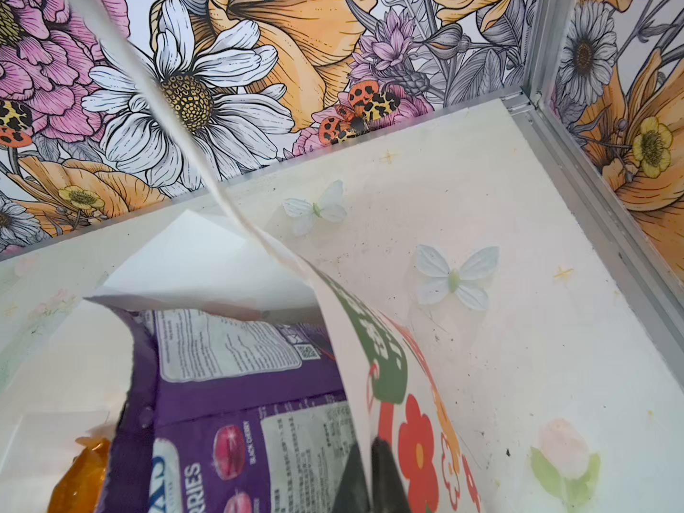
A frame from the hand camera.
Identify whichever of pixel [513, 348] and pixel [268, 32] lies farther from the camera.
pixel [268, 32]
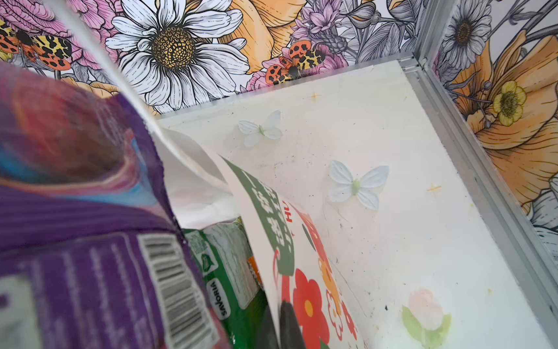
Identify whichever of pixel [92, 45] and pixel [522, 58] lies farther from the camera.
pixel [92, 45]
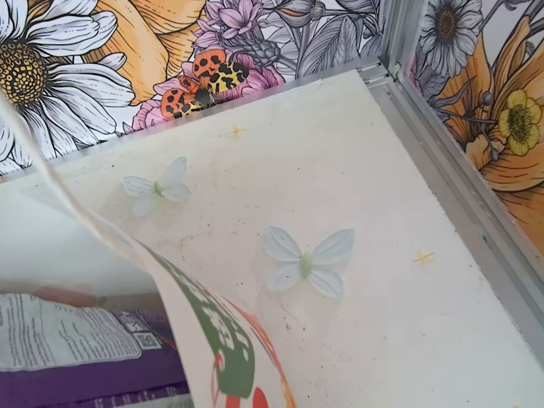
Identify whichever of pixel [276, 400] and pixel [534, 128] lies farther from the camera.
pixel [534, 128]
